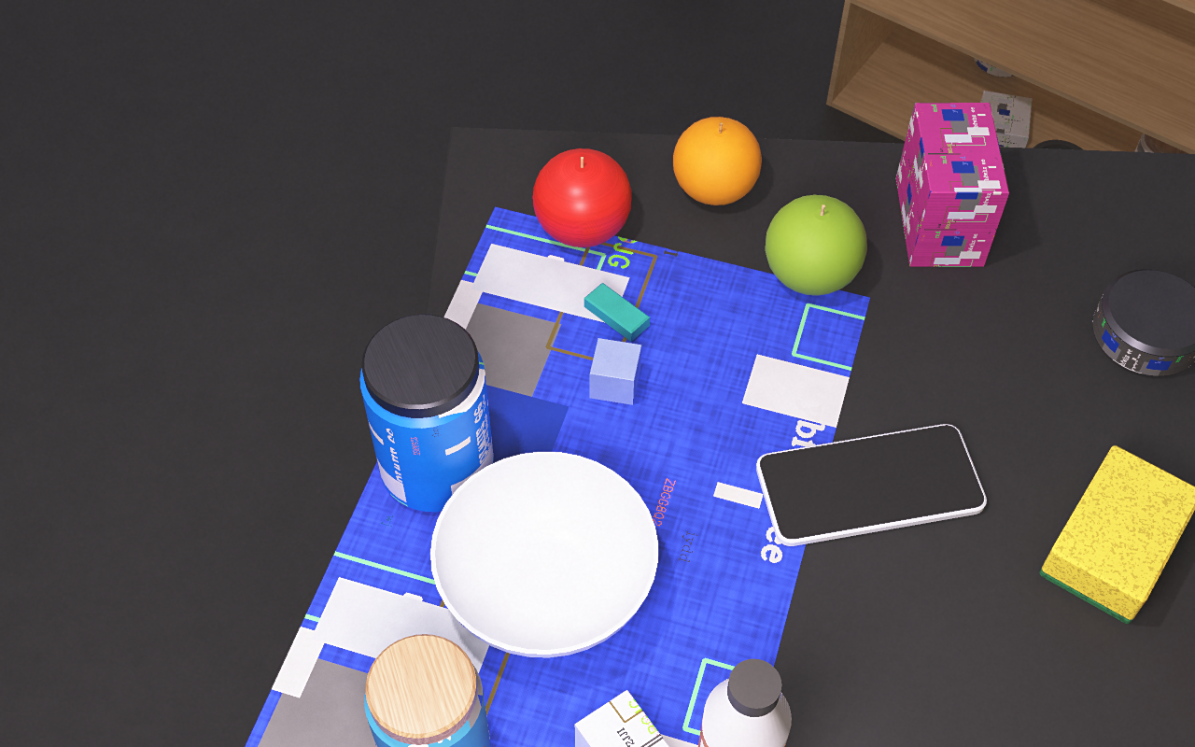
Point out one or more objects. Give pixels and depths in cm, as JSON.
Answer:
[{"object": "box", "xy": [950, 184], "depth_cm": 115.0}, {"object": "bowl", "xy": [544, 554], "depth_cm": 106.4}]

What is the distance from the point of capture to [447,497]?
1067mm

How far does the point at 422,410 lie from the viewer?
3.204 ft

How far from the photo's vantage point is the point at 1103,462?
1.072 m

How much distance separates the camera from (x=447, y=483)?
3.449 ft

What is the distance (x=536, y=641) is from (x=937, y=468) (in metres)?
0.326

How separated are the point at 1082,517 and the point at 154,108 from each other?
1.708m

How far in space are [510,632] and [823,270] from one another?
1.222 ft

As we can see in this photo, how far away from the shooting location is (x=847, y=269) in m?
1.158

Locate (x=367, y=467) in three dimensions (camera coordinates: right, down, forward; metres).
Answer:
(-0.300, 0.122, 1.940)

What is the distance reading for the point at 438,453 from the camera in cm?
101.6

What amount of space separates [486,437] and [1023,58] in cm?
130.9

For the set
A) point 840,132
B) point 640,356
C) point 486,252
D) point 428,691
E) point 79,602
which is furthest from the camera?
point 840,132

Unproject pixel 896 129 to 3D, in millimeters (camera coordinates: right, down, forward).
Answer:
(459, -374, 2278)

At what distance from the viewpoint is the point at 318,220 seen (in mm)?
2180

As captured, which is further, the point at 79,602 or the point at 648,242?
the point at 79,602

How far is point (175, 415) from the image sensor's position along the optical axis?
1985mm

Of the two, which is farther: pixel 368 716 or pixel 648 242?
pixel 648 242
